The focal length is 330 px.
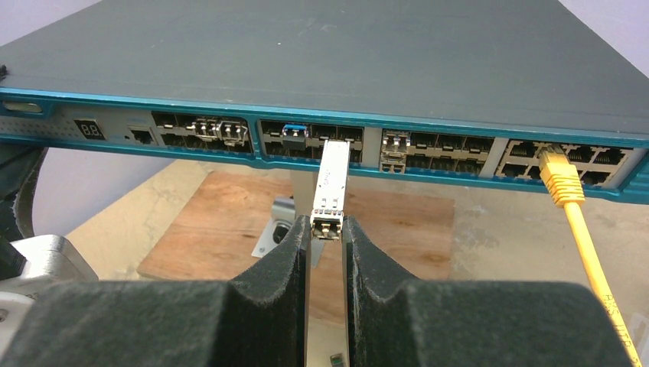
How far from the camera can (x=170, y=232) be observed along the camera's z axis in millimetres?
539

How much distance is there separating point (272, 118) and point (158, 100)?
0.217 feet

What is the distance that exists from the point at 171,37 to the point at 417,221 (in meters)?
0.376

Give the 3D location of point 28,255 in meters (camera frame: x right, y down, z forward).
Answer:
(-0.120, 0.027, 0.130)

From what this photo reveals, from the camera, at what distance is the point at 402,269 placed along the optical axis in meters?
0.094

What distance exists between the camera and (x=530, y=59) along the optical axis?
220 mm

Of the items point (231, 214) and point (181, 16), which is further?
point (231, 214)

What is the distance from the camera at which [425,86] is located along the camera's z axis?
193 mm

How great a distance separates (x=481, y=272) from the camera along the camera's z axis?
42.3cm

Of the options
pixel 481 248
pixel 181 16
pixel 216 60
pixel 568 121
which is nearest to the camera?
pixel 568 121

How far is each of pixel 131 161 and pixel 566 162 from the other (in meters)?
0.704

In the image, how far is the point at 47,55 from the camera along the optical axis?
0.753 ft

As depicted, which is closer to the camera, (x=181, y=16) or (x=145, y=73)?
(x=145, y=73)

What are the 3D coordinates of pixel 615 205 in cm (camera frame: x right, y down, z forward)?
(40.5, 2.4, 46.6)

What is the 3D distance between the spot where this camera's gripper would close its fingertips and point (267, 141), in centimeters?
8.0

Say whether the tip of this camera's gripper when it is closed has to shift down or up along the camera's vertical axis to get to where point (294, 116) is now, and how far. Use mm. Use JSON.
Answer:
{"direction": "up", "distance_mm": 64}

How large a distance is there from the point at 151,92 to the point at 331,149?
11.1 cm

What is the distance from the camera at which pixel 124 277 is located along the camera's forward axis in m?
0.504

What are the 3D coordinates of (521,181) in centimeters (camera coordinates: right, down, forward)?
(11.0, -0.4, 19.0)

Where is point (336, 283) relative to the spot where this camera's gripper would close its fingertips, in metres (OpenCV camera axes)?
(0.009, 0.097, 0.283)

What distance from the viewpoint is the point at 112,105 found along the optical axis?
18.7 cm

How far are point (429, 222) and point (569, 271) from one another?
6.99 inches

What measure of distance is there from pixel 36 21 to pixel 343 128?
55.8 cm

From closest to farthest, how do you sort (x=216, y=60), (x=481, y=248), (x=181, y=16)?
(x=216, y=60), (x=181, y=16), (x=481, y=248)

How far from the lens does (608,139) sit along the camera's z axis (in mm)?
159

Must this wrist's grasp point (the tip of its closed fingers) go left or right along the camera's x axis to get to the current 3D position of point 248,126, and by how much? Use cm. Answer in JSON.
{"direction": "left", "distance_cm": 4.5}
